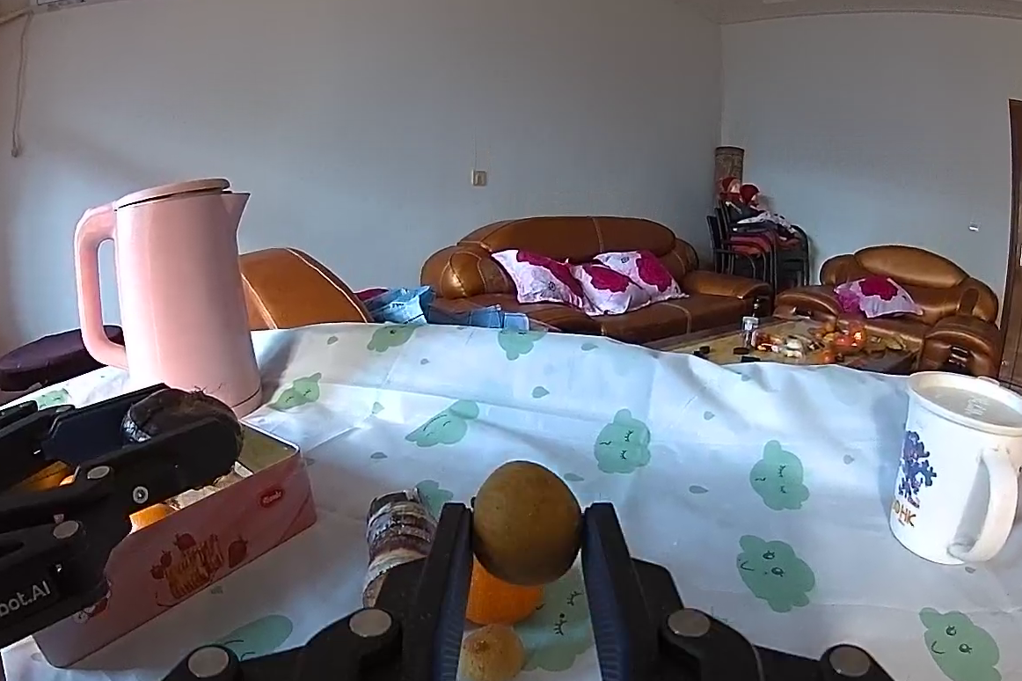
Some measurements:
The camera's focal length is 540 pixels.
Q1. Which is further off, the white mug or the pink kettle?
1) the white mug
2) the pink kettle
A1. 2) the pink kettle

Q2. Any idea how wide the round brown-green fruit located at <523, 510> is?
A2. 1 inch

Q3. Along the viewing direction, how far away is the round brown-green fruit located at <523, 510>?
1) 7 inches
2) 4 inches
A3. 2) 4 inches

